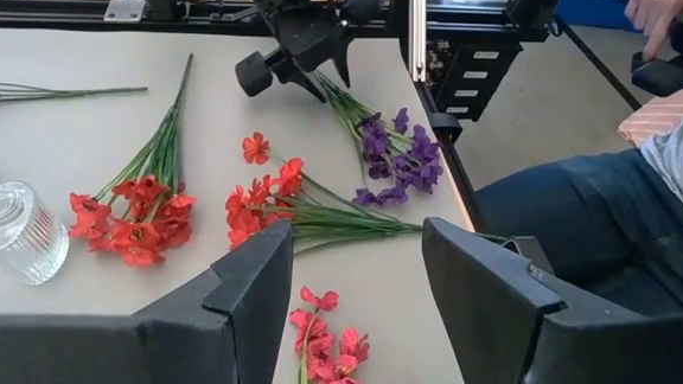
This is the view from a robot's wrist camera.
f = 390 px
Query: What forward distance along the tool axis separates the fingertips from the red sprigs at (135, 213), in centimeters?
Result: 21.8 centimeters
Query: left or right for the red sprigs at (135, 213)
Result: Left
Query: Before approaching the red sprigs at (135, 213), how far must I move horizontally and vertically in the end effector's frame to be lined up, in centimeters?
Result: Left 18.2 centimeters, down 9.7 centimeters
